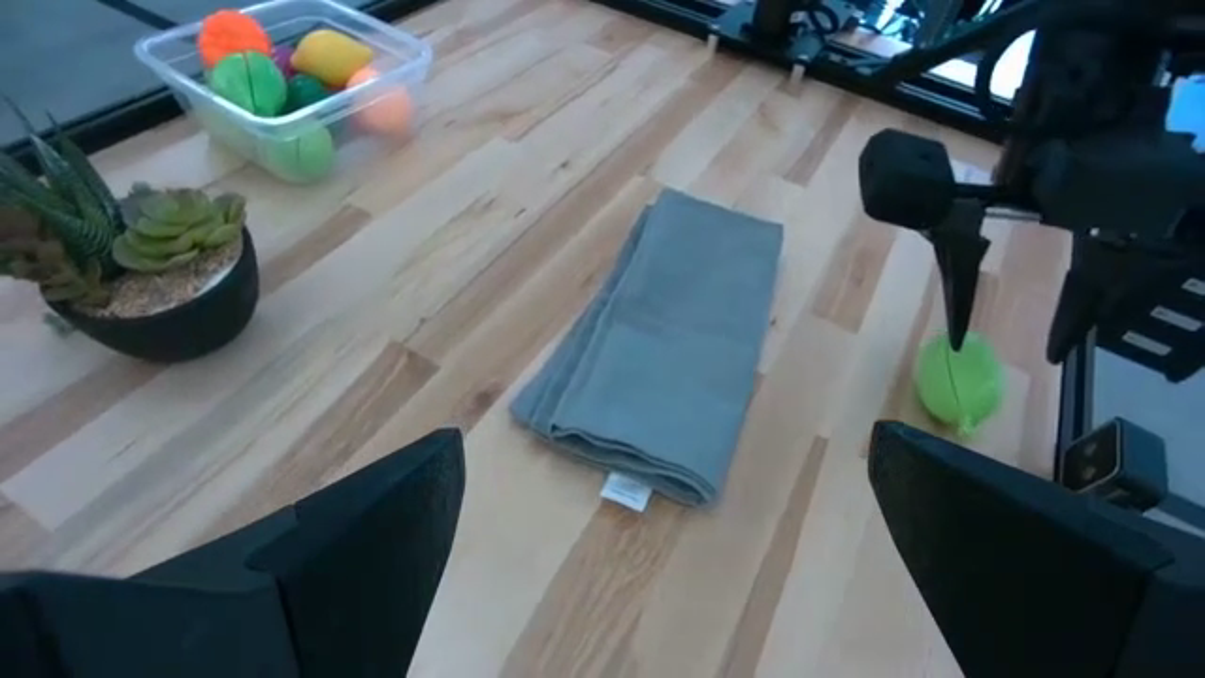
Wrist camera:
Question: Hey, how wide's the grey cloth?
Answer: It's about 4.8 inches across.

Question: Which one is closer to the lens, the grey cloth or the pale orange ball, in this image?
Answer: It looks like the grey cloth is nearer.

